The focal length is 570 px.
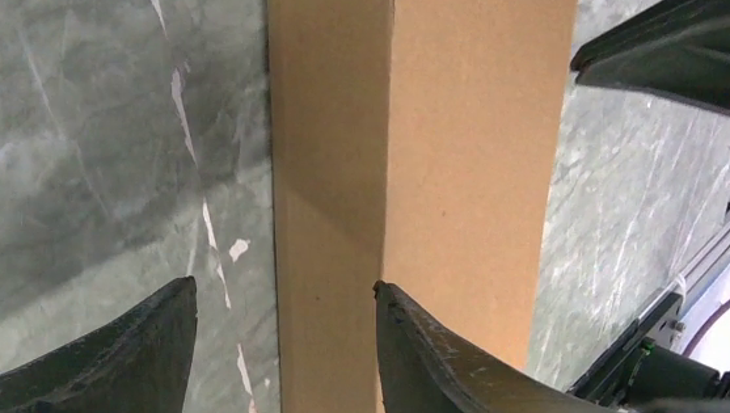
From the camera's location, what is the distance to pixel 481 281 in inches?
8.04

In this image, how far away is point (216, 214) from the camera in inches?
7.07

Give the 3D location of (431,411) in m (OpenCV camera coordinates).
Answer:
(0.010, 0.030, 0.084)

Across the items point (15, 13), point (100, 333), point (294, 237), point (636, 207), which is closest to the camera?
point (100, 333)

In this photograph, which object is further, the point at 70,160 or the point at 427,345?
the point at 70,160

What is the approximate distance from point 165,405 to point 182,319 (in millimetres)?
21

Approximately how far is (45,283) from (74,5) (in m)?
0.073

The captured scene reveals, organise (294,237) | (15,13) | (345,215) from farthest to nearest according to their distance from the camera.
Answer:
1. (294,237)
2. (345,215)
3. (15,13)

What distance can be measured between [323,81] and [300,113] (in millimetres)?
15

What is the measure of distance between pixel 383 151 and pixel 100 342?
0.086 metres

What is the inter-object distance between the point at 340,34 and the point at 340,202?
0.156 ft

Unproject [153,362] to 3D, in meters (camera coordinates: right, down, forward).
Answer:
(-0.040, 0.030, 0.103)

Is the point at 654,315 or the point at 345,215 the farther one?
the point at 654,315

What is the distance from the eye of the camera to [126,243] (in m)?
0.160

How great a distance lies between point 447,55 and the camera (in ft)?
0.516

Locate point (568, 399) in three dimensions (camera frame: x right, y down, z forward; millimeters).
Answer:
(27, 26, 78)

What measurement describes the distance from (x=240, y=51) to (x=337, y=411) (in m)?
0.126

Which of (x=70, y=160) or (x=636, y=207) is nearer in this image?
(x=70, y=160)

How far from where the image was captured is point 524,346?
245 millimetres

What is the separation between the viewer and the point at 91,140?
0.475ft

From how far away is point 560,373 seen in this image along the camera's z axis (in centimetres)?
43.8

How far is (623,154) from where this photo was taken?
0.401m

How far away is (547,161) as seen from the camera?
0.213 meters
